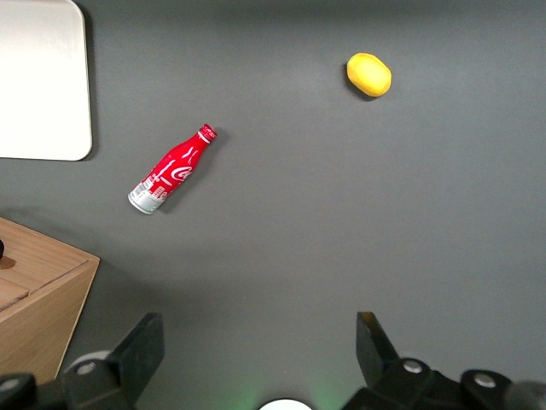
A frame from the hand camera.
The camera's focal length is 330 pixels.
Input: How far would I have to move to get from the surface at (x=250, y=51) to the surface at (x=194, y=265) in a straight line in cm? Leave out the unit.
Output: 40.0
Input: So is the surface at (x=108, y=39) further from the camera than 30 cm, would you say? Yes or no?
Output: Yes
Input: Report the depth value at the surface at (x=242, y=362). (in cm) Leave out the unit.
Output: 66.3
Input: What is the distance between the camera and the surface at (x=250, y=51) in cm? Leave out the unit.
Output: 56.6
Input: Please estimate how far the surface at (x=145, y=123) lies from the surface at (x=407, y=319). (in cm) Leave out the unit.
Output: 62.5
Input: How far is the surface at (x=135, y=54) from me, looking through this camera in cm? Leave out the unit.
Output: 56.5
